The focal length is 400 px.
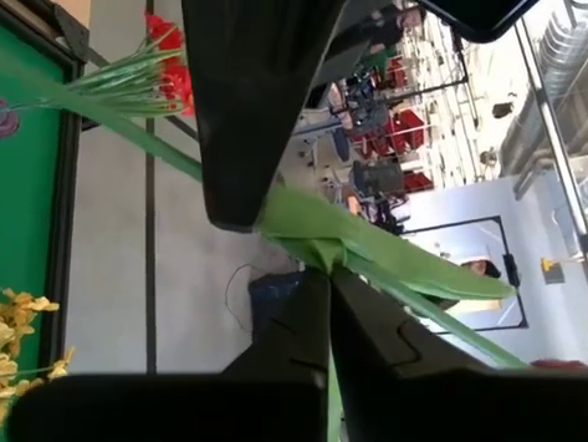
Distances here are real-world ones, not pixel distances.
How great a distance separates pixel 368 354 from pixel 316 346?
0.033 ft

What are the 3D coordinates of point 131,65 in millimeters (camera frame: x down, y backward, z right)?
(-149, -378, -156)

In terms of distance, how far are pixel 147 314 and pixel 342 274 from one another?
1913 mm

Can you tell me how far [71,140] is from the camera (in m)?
0.525

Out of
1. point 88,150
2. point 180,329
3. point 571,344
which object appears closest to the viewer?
point 88,150

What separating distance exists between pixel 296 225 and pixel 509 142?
14.609 feet

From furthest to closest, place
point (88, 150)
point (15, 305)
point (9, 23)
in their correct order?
point (88, 150) > point (9, 23) > point (15, 305)

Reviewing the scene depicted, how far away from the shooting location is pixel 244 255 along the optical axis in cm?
296.3

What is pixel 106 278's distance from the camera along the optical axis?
1.630 metres

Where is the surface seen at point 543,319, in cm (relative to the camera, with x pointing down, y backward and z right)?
(81.7, -341.5, 207.5)

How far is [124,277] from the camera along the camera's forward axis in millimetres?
1735

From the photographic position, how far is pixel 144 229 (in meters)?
1.924

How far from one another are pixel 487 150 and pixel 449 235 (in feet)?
3.395

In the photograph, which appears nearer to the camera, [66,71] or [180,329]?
[66,71]

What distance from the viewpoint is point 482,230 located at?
3.635m

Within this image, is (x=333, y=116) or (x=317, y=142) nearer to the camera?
(x=333, y=116)

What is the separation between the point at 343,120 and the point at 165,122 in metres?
1.920

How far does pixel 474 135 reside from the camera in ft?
13.279

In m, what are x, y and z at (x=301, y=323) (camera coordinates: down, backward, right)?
(0.018, -0.072, 0.001)

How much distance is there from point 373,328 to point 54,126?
0.568 metres

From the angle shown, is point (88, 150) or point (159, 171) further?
point (159, 171)

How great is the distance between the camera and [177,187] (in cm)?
227.0

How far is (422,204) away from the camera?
3.962 metres
